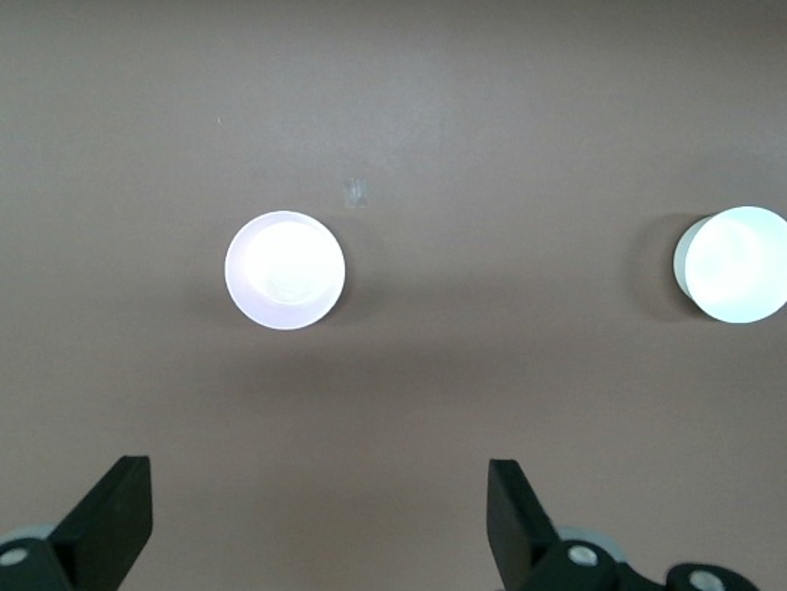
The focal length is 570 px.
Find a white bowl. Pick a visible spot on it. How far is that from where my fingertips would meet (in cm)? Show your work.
Where the fingertips would meet: at (322, 470), depth ≈ 16.4 cm
White bowl: at (283, 258), depth ≈ 60.5 cm
Forward = object depth - fingertip depth = 60.5 - 16.4 = 44.1 cm
Right of the fingertips ≈ -6.8 cm
Down from the fingertips ≈ -5.7 cm
Straight-line distance = √(forward² + right² + down²) = √(44.1² + (-6.8)² + (-5.7)²) = 45.0 cm
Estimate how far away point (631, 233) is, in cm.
60.5
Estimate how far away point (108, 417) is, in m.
0.626
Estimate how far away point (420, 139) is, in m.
0.596
